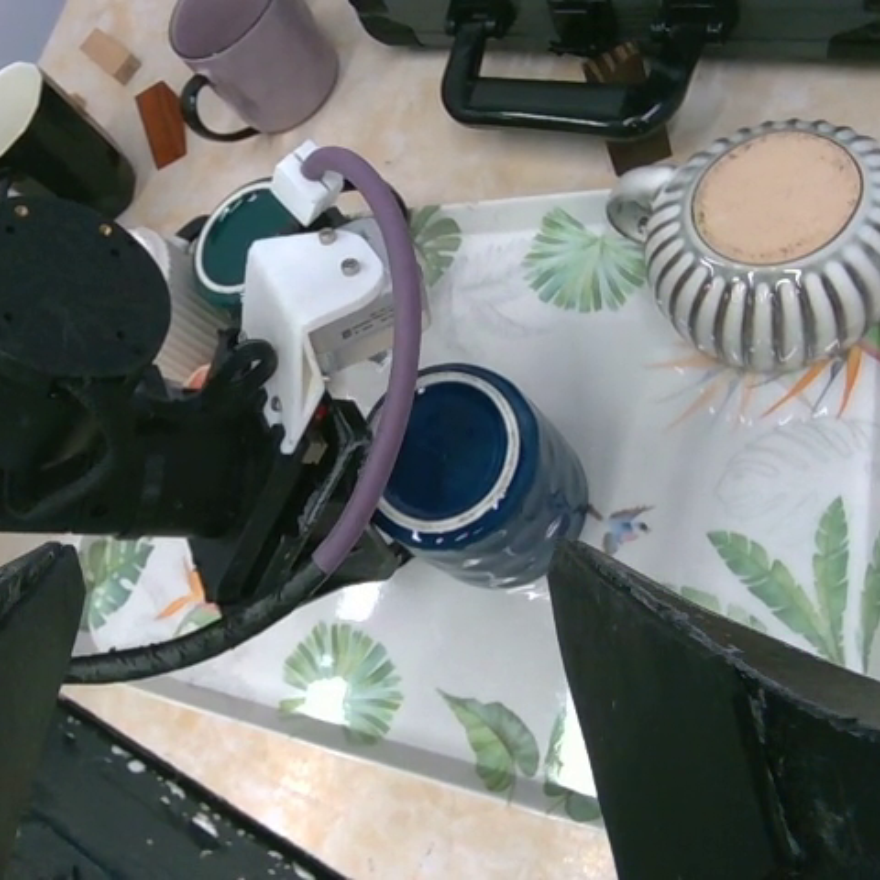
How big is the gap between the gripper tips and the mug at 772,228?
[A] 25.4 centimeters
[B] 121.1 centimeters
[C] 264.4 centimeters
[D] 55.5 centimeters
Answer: A
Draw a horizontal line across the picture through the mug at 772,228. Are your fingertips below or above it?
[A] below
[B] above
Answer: A
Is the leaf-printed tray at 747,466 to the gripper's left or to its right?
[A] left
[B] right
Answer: B
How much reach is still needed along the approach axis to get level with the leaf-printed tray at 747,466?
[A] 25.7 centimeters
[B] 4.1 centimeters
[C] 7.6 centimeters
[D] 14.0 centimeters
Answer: D
